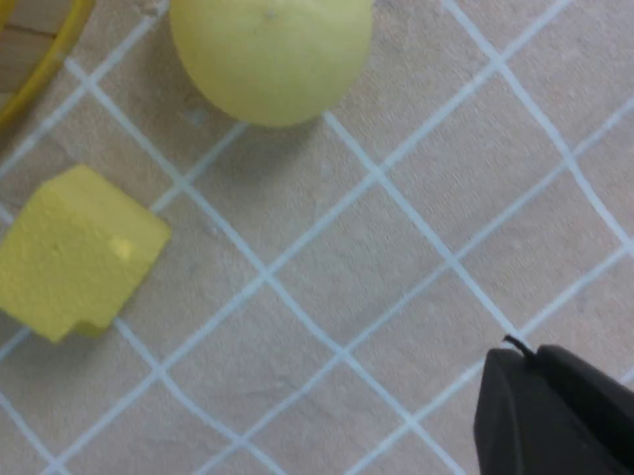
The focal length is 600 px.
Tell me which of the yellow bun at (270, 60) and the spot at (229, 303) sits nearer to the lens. the yellow bun at (270, 60)
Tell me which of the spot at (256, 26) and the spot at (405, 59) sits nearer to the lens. the spot at (256, 26)
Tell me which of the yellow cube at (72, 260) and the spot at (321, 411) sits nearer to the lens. the yellow cube at (72, 260)
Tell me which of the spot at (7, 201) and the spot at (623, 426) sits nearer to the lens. the spot at (623, 426)
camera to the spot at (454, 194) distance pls 20.5 centimeters
